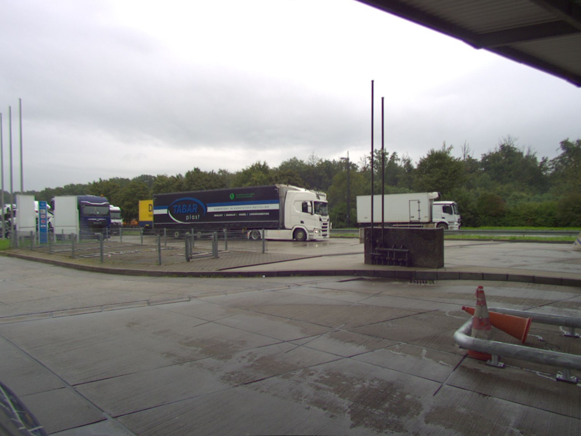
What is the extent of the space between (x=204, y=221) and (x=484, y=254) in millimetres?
20998

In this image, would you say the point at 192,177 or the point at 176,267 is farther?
the point at 192,177

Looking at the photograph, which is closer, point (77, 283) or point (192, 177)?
point (77, 283)

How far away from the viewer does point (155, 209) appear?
1289 inches

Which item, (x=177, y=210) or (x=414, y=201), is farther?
(x=414, y=201)

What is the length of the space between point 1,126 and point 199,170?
3771 cm

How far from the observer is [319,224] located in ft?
84.3

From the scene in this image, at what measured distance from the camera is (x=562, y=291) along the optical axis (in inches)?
282

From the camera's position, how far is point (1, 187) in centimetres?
2846

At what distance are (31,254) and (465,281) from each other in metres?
17.9

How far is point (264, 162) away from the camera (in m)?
57.0

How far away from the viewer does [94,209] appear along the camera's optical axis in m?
29.8

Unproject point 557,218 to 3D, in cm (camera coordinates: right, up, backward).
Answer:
(2763, -2, -3733)

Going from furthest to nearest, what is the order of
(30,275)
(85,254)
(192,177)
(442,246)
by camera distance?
(192,177), (85,254), (30,275), (442,246)

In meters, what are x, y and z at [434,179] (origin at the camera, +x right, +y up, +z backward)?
(16.75, 4.39, -42.14)

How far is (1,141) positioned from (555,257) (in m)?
36.5

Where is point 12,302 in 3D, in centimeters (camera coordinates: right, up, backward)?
(-532, -157, -697)

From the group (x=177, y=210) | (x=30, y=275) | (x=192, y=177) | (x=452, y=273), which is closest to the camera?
(x=452, y=273)

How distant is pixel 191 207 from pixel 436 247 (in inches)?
957

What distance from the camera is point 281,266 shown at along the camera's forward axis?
35.3 ft

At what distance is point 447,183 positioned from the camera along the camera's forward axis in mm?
41767

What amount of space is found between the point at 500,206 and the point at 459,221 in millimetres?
9257

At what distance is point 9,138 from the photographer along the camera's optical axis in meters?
26.7
